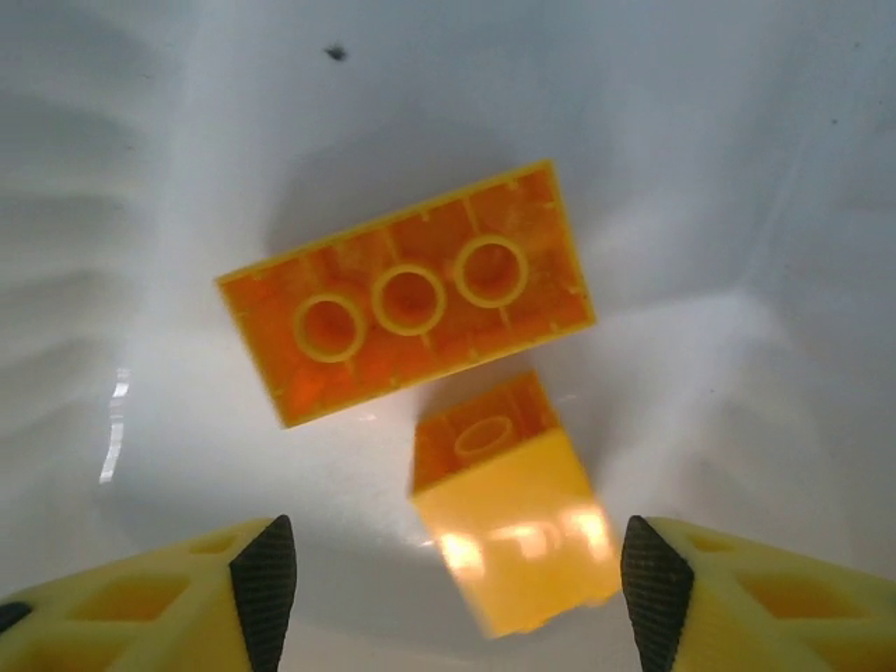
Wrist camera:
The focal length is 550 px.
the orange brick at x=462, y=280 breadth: 3.1 centimeters
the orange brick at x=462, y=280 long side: 6.1 centimeters
